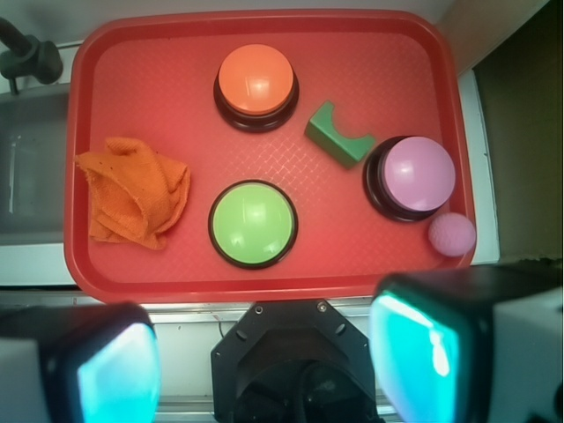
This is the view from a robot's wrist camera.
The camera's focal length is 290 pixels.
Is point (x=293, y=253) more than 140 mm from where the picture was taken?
yes

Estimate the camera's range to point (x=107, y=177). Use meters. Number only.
0.238

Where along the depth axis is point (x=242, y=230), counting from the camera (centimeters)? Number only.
25.2

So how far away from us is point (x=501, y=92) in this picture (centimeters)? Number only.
28.5

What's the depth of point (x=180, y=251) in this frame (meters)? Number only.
0.281

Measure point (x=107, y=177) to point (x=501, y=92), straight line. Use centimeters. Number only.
39.7

